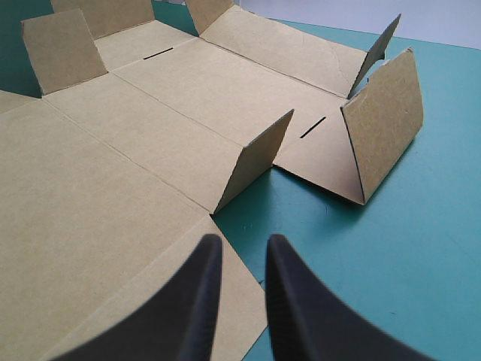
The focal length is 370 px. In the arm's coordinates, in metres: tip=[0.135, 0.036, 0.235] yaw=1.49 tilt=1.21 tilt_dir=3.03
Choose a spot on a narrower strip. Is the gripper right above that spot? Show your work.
Narrower strip: pixel (386, 120)
Where the gripper would land: below the image
Error right in the image ≈ 0.157 m
Error up in the image ≈ 0.247 m
Image right, in the arm's axes = (cos(yaw), sin(yaw)) = (cos(1.49), sin(1.49)) = (0.081, 0.997)
Image up, in the arm's axes = (-sin(yaw), cos(yaw)) = (-0.997, 0.081)
Move = error right × image right + error up × image up = 0.157 × (0.081, 0.997) + 0.247 × (-0.997, 0.081) = (-0.234, 0.177) m
Goal = tip + move = (0.135, 0.036) + (-0.234, 0.177) = (-0.099, 0.213) m
Distance to move = √((-0.234)² + 0.177²) = 0.293 m
Lined up (within 0.02 m)? 0.293 ≥ 0.02, so no
